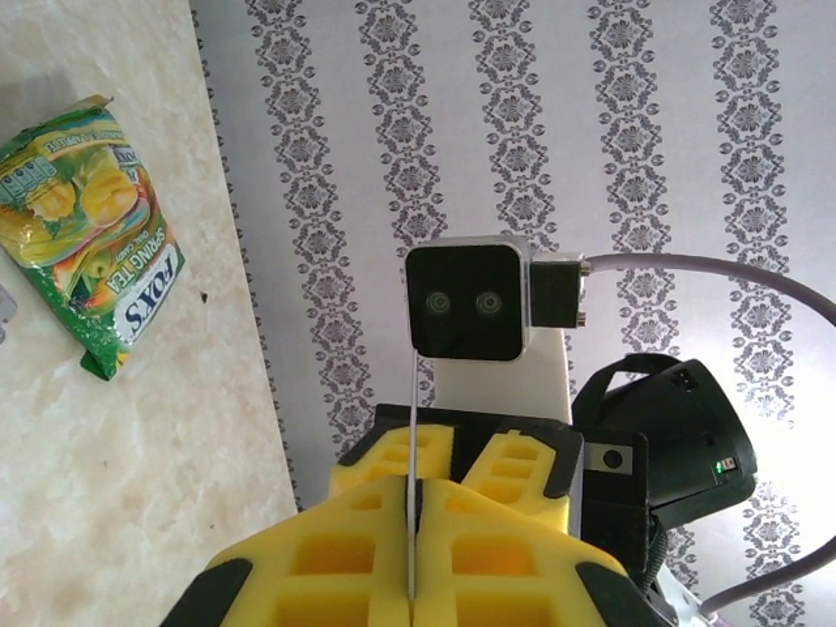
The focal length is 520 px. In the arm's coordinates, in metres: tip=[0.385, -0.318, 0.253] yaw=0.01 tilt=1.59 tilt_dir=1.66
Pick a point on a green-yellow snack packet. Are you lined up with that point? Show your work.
Green-yellow snack packet: at (92, 235)
Spot straight below the gripper: left of the picture
Offset right in the picture ≈ -0.036 m (measured in the arm's xy plane; from this camera angle, the point appears right of the landing spot)
Offset up in the picture ≈ 0.237 m
Picture right, in the arm's axes = (cos(yaw), sin(yaw)) = (cos(0.01), sin(0.01)) = (1.000, 0.010)
Picture up, in the arm's axes = (-sin(yaw), cos(yaw)) = (-0.010, 1.000)
Move = offset right · picture right + offset up · picture up = -0.036 · (1.000, 0.010) + 0.237 · (-0.010, 1.000) = (-0.038, 0.237) m
Target = tip + move = (0.385, -0.318) + (-0.038, 0.237) = (0.347, -0.081) m
Length of the move = √((-0.038)² + 0.237²) = 0.240 m
Lined up (within 0.02 m)? 0.240 ≥ 0.02, so no
